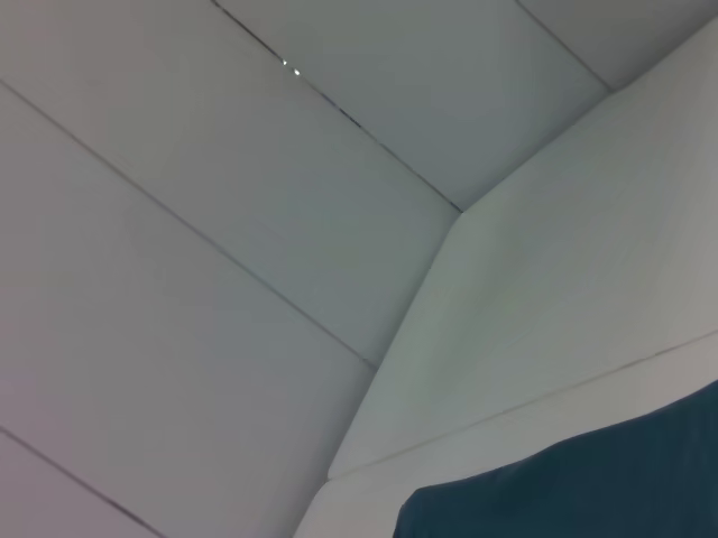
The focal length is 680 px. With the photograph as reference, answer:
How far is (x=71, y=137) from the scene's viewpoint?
103.2cm

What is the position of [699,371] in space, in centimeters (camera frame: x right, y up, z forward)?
(22.3, -6.6, 45.8)

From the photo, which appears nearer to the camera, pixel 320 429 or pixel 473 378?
pixel 473 378

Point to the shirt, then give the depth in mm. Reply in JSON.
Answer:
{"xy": [583, 482], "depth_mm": 483}

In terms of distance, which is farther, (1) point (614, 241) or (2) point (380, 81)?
(2) point (380, 81)

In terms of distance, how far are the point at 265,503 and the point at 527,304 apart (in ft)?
1.56

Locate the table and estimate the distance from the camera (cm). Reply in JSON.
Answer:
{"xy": [562, 304], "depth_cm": 70.0}

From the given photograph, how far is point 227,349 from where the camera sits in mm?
1021

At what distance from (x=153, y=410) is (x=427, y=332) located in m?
0.41

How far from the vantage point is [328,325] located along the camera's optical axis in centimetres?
111.2

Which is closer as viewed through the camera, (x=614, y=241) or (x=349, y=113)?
(x=614, y=241)

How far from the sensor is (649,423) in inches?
18.32

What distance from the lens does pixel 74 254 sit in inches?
38.34

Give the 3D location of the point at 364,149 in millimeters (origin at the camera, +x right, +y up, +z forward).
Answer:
(-3, 230, 1270)

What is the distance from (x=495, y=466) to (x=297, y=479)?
1.540ft

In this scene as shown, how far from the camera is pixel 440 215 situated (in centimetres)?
130.4

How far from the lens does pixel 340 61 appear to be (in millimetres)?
1175

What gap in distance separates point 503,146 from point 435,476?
66.8cm

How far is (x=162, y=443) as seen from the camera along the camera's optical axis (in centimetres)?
93.1
